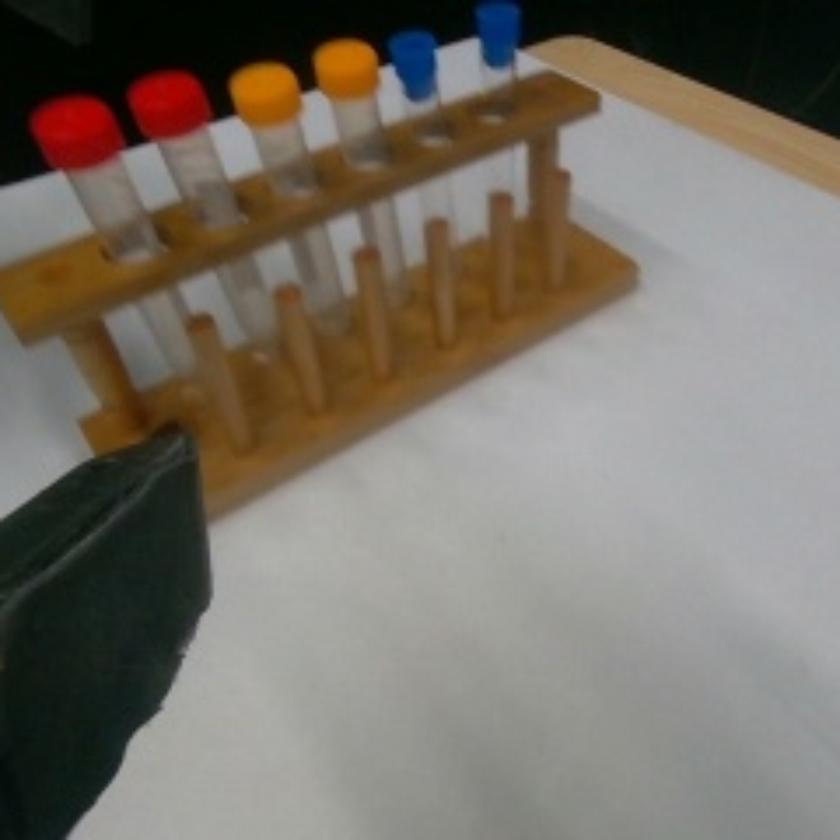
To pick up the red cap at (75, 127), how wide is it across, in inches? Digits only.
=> 0.8
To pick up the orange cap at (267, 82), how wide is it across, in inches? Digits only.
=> 0.8
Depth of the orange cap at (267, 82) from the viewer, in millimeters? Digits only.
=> 237
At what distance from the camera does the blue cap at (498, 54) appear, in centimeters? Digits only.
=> 29.4
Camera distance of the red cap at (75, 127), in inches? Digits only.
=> 8.1
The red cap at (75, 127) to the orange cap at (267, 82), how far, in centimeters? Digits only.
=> 5.9
